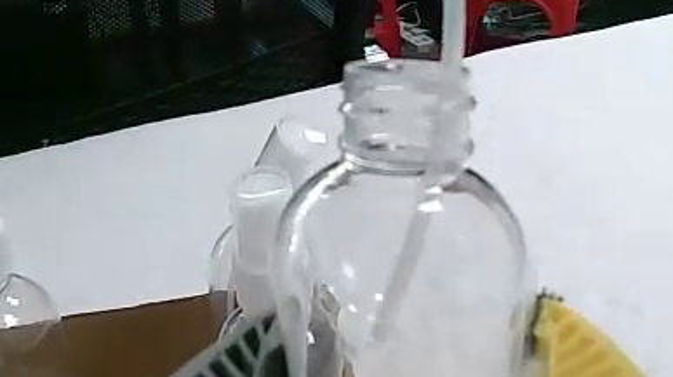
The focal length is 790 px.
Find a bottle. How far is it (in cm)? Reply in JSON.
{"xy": [399, 245], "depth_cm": 12.5}
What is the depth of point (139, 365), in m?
0.339
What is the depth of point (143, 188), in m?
0.478
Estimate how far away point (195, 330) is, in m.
0.340
